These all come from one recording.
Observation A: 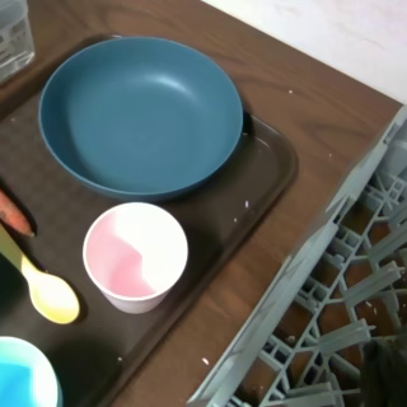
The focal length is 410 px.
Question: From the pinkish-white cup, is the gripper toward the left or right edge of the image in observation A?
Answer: Right.

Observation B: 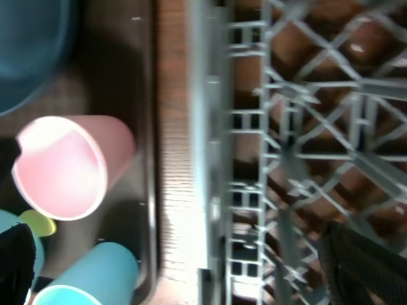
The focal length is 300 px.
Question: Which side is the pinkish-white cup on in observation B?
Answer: Left.

